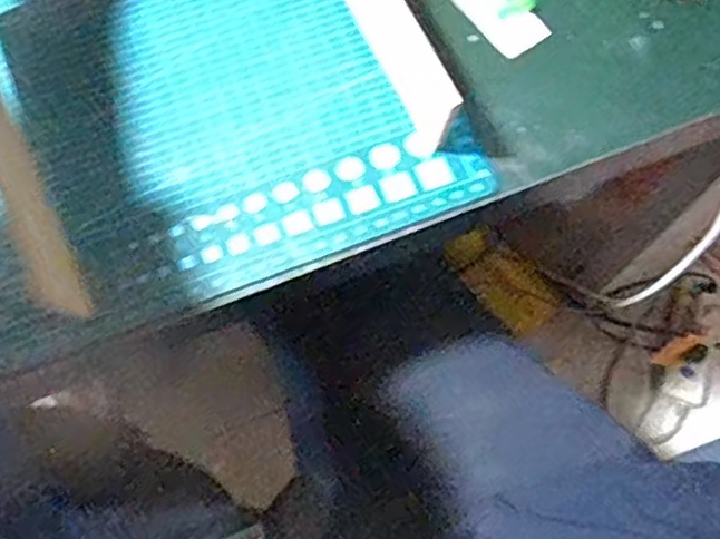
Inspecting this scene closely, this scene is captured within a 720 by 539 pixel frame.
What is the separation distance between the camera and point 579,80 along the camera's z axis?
39.0 centimetres

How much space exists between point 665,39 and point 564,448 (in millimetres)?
259

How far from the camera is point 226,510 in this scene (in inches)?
20.32

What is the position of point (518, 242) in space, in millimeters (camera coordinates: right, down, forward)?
(215, -38, 1049)

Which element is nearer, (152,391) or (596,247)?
(152,391)

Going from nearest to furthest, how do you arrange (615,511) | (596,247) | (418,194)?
(418,194), (615,511), (596,247)

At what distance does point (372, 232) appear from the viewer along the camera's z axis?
36.1 centimetres

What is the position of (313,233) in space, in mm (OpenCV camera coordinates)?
(-22, -17, 359)

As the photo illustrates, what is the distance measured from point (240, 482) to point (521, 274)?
2.089ft

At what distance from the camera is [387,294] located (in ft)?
1.795

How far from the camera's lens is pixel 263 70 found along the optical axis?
1.269 feet

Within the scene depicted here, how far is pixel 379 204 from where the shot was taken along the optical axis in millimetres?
365

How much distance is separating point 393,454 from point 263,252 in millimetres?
225

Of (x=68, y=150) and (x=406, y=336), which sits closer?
(x=68, y=150)

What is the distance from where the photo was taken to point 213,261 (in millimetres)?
355

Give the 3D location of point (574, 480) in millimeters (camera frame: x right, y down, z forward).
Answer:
(133, 130, 493)

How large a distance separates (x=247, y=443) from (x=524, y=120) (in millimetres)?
289

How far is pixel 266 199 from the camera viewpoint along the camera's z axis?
1.198 feet

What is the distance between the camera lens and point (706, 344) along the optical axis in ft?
3.418

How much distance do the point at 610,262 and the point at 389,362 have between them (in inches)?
21.54

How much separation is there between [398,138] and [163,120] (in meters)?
0.117

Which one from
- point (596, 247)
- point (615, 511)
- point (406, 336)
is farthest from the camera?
point (596, 247)

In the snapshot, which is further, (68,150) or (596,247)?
(596,247)
